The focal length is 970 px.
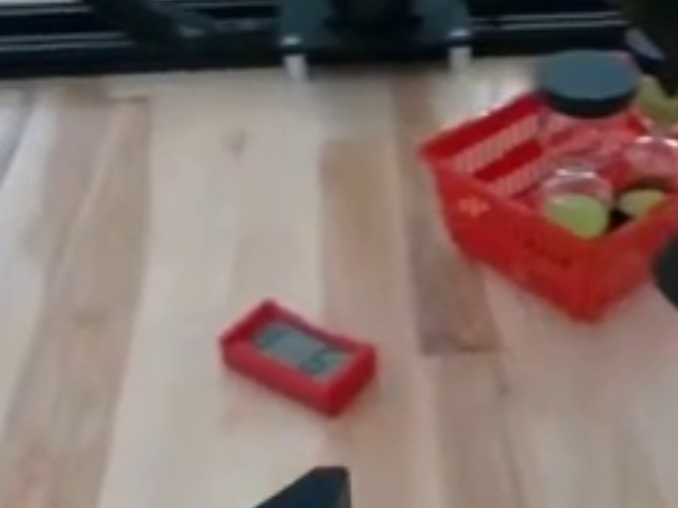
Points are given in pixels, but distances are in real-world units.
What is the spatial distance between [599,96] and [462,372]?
0.13 meters

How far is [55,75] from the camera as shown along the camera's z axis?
672mm

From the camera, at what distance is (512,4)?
2.276ft

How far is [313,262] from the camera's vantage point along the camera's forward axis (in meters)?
0.49

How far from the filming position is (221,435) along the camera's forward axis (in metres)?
0.41

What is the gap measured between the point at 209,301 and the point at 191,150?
0.14 m

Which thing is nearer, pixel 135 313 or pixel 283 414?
pixel 283 414

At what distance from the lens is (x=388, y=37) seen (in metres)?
0.65

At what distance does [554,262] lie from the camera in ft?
1.41

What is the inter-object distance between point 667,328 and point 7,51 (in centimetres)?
46.1

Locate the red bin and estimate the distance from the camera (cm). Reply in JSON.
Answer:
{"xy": [507, 224], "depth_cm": 44.2}

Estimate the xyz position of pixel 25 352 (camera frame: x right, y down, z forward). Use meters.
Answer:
(-0.140, 0.046, 0.455)

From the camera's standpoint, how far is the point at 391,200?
0.54 metres

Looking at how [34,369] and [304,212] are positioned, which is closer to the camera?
[34,369]

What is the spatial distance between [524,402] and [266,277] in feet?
0.49

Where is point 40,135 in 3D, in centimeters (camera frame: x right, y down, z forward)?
(-17.6, -6.9, 61.3)

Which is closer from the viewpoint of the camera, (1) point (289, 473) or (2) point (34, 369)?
(1) point (289, 473)

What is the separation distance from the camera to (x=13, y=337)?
0.47 m
